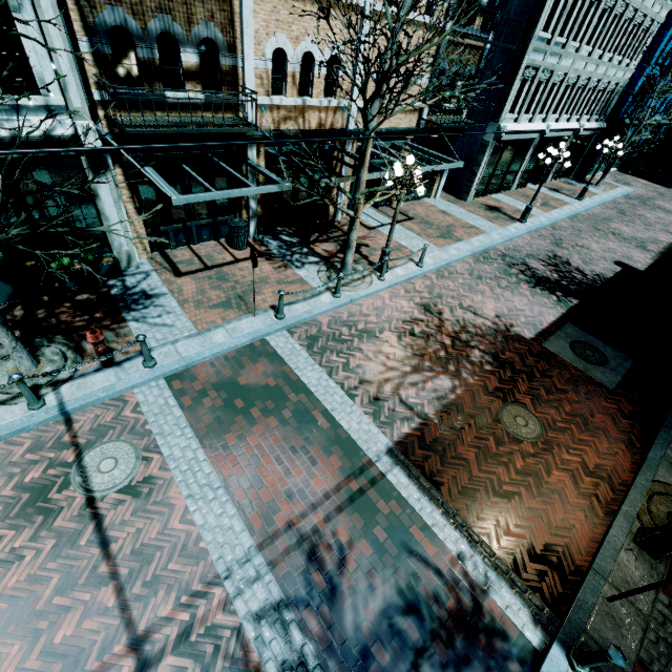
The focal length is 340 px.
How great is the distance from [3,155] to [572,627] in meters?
13.3

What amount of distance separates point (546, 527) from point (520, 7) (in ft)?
63.3

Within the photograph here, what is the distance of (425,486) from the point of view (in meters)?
6.38

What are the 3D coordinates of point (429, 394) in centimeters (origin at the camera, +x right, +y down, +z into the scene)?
(227, 141, 810)

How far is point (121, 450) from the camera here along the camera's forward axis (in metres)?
6.07

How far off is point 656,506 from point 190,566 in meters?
8.59

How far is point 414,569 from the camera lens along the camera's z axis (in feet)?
17.5

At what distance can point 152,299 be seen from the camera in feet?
29.5

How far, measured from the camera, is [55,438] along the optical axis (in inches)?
240

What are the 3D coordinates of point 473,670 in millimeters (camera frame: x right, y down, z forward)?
(1862, 4545, 4566)

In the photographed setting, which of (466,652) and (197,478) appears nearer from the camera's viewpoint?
(466,652)

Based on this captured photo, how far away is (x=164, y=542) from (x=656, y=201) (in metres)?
36.0

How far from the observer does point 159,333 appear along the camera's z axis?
813 centimetres

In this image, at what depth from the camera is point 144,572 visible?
4855 millimetres

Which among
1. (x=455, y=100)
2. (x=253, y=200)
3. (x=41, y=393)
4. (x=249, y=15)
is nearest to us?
(x=41, y=393)

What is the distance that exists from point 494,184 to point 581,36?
7.15 meters

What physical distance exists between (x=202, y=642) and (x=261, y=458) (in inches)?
102

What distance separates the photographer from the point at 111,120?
7.47m

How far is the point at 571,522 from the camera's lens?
6273 millimetres

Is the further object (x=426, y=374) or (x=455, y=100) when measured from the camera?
(x=455, y=100)

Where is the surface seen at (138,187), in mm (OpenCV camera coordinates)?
(-5522, -4146, 9375)

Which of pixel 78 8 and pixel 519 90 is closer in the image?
pixel 78 8

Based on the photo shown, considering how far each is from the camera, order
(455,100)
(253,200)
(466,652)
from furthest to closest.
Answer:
(455,100) → (253,200) → (466,652)
